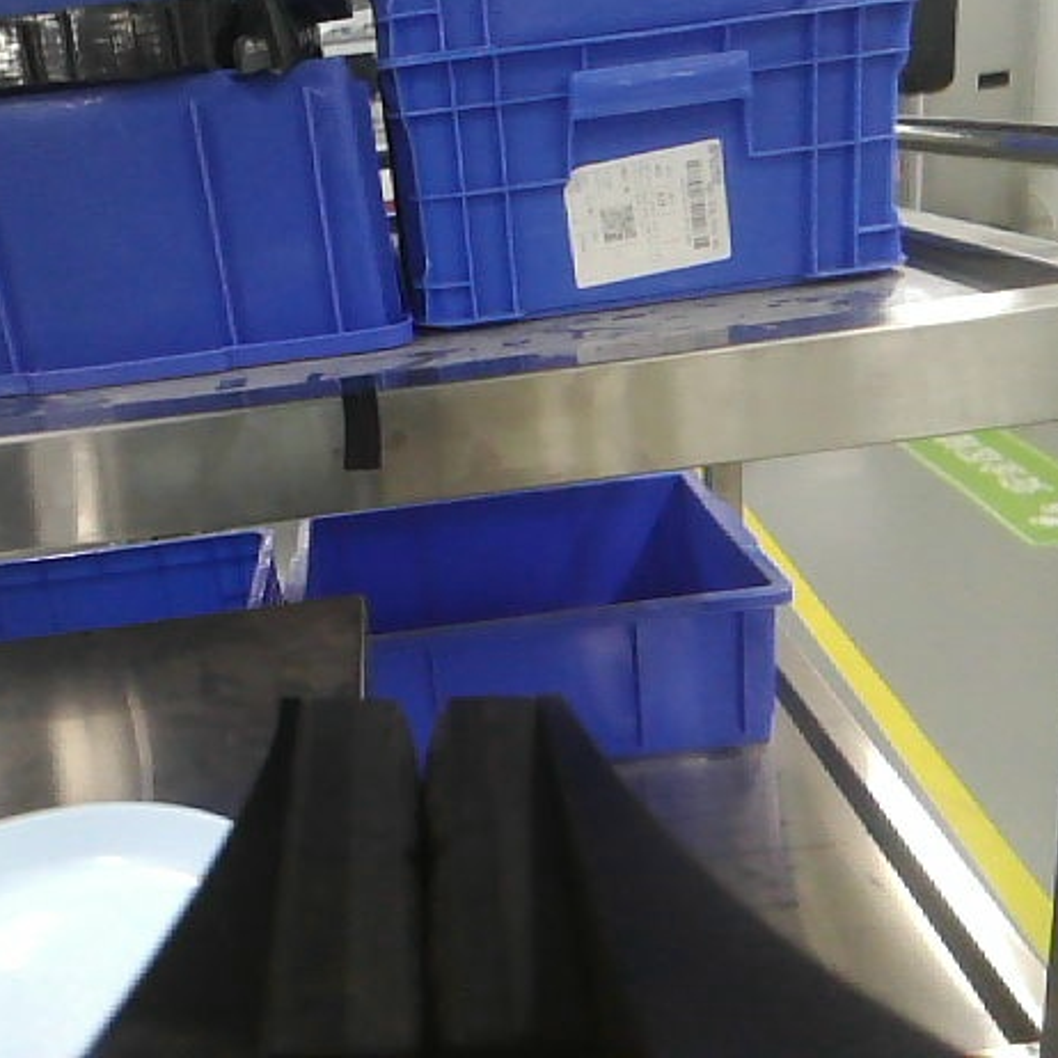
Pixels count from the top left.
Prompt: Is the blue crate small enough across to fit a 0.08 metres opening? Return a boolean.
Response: False

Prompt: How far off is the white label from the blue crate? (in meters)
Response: 0.100 metres.

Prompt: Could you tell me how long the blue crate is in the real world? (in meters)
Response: 0.302 metres.

